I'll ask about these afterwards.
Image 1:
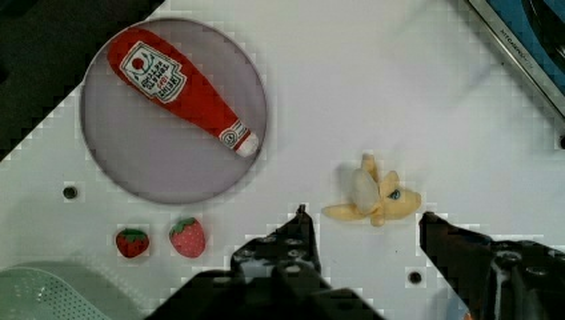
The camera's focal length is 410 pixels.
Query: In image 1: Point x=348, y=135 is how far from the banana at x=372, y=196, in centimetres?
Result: ~9.0 cm
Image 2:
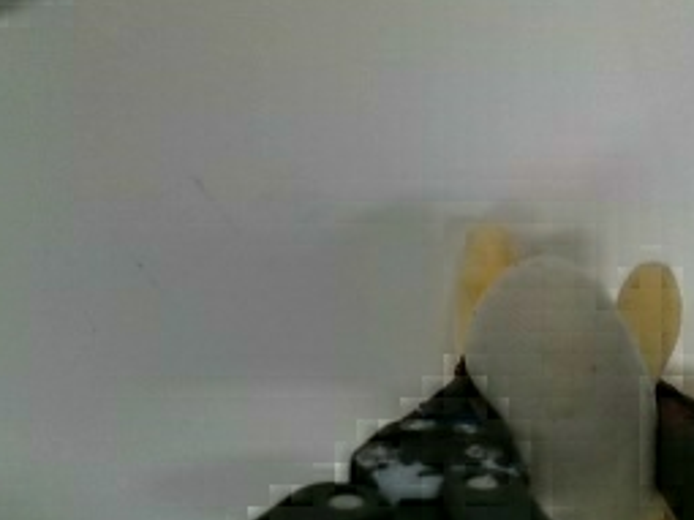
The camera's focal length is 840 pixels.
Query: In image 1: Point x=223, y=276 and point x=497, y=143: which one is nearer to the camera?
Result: Closer: point x=223, y=276
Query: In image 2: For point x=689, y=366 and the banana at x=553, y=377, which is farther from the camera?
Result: That's point x=689, y=366.
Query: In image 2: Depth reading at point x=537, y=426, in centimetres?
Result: About 15.4 cm.
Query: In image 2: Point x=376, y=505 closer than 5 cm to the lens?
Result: no
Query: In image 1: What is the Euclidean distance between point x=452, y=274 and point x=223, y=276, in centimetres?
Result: About 9.2 cm, straight-line.
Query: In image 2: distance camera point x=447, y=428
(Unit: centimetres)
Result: 13.8 cm, roughly.
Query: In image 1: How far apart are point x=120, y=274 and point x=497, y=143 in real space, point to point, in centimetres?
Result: Looks like 55.0 cm.
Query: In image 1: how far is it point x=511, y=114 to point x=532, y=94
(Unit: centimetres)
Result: It comes to 4.1 cm.
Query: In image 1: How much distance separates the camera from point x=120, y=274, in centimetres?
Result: It's 56.8 cm away.
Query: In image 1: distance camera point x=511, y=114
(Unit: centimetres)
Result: 57.0 cm or so.
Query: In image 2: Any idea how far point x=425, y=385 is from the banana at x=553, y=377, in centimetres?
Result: Looks like 4.0 cm.
